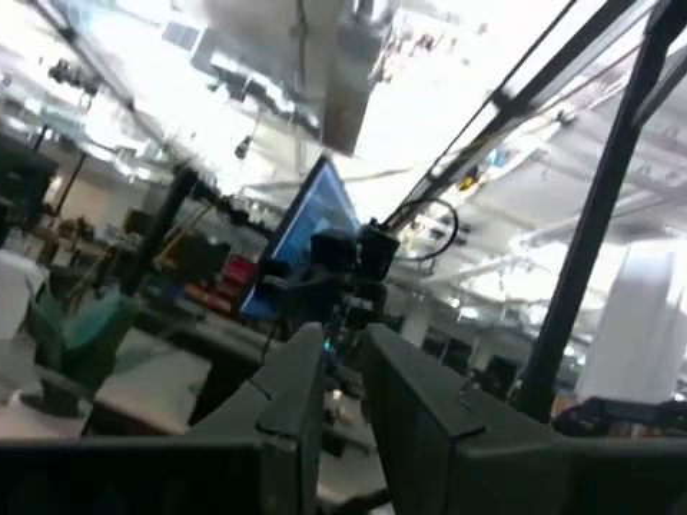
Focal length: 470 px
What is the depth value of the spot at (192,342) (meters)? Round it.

1.16 meters from the camera.

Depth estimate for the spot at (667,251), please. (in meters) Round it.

About 3.99 meters.

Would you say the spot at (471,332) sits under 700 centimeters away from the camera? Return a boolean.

True

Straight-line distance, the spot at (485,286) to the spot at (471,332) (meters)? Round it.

0.48 meters

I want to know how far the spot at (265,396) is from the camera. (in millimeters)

That's 68 millimeters.

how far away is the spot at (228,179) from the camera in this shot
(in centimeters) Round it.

Its depth is about 461 centimeters.

